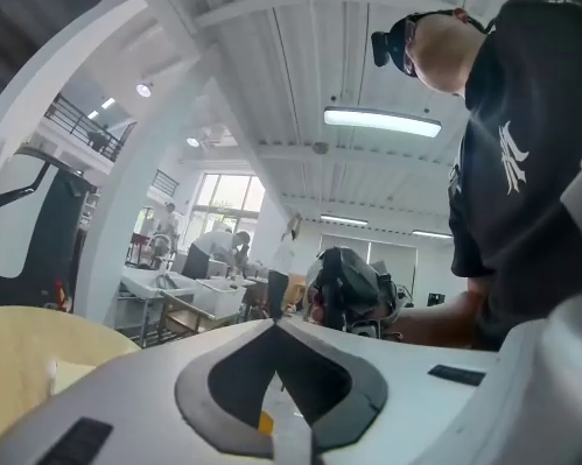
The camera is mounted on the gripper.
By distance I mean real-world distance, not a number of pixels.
**Work out how far the spot at (x=349, y=75) is from the spot at (x=371, y=304).**
Roughly 1.94 m

**Estimate the distance from the camera to the spot at (x=350, y=160).**
Roughly 2.28 m

**camera distance: the spot at (x=344, y=119) less than the spot at (x=393, y=131)? (Y/N)**
Y

**distance the spot at (x=303, y=244) and the spot at (x=364, y=78)**
Roughly 4.50 m

**Find the depth of the spot at (x=349, y=75).**
Roughly 1.27 m

**Find the distance between the spot at (x=364, y=78) and the camera.**
Roughly 1.27 m

**Taking depth into account, what's the distance between the spot at (x=350, y=160) and the spot at (x=393, y=131)?**
Roughly 0.67 m

